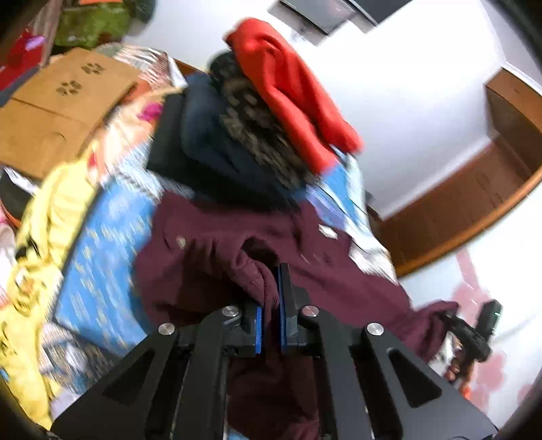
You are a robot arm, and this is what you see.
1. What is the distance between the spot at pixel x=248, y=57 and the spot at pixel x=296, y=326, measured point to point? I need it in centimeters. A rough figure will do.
around 21cm
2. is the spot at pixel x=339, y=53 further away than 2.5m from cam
no
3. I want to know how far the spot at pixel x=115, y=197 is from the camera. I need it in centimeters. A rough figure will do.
around 20cm
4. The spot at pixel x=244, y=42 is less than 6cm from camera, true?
no
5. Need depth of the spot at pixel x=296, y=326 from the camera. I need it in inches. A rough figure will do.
around 3in
